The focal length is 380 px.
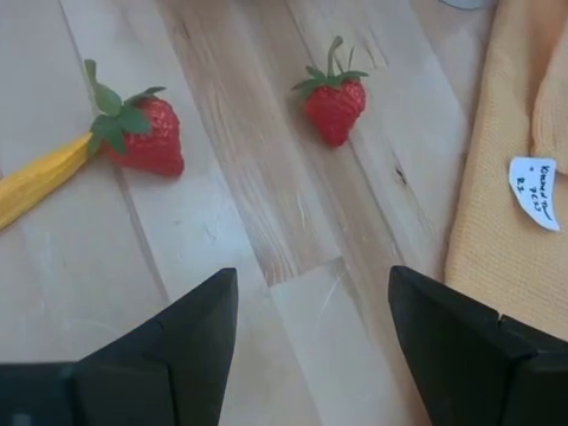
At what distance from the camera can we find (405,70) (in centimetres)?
25.2

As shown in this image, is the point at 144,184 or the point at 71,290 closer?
the point at 71,290

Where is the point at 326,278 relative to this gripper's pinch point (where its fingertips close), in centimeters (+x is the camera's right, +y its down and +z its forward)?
(1.2, 1.4, 8.3)

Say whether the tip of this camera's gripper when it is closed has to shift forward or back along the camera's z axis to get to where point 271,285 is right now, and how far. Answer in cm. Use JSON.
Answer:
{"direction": "forward", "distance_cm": 7.2}

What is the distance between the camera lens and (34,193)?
0.150 meters

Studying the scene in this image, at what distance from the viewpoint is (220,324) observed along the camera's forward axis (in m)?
0.083

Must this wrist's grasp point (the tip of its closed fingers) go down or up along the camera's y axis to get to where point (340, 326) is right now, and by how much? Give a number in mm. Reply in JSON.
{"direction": "down", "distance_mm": 36}

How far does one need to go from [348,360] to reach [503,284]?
4.08 inches

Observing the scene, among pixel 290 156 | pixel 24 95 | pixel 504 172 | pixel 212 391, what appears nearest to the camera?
pixel 212 391

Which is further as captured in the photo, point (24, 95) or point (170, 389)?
point (24, 95)

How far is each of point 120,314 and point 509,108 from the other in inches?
10.69

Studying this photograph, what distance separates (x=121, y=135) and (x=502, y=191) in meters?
0.222

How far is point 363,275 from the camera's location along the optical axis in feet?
0.659

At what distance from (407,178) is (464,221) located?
4.1 cm

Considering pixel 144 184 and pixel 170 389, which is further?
pixel 144 184

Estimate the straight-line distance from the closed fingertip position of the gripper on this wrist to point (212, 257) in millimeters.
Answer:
78

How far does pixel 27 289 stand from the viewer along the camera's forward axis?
5.74 inches

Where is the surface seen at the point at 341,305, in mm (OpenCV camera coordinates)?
(28, 46, 191)

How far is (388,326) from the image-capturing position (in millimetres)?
198

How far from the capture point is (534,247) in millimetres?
239

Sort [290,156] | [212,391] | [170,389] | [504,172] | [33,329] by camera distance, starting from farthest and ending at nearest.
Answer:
[504,172], [290,156], [33,329], [212,391], [170,389]

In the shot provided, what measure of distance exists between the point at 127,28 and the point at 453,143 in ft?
0.667

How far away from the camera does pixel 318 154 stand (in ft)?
0.691

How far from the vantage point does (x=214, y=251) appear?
0.577 feet

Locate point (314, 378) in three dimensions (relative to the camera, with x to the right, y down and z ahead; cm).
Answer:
(1.4, 7.6, 17.7)

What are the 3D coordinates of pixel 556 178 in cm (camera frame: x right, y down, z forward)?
(18.5, -2.4, 26.1)

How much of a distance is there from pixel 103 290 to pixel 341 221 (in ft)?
0.388
